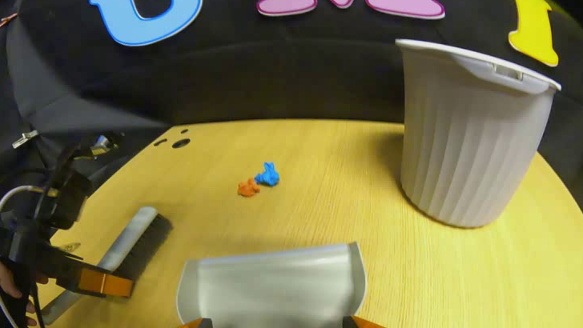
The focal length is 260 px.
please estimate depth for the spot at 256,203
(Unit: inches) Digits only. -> 15.4
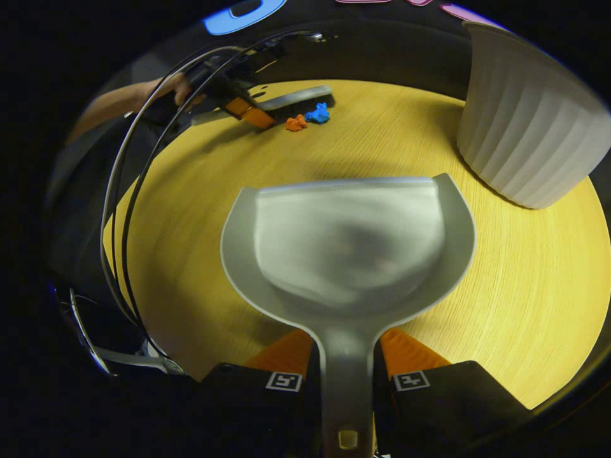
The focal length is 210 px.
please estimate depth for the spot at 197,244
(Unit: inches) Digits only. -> 9.0
